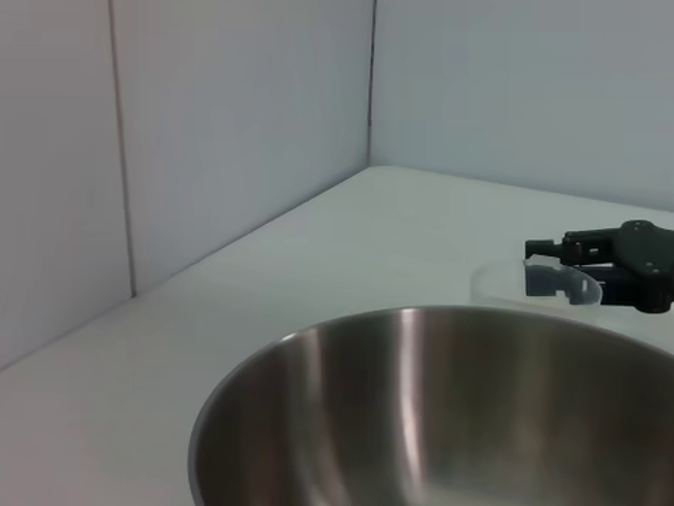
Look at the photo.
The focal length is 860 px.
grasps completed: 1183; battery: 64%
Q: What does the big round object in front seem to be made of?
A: Shiny metal, likely stainless steel
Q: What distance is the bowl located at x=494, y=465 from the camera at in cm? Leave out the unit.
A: 41.2
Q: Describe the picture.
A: A large shiny bowl is in front on a white surface, with a small clear container and a black gripper-like device behind it and plain pale walls around.
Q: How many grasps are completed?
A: 1183 grasps have been completed.
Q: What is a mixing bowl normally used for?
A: It is normally used for holding or mixing food ingredients.
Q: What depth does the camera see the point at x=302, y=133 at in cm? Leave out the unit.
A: 81.1
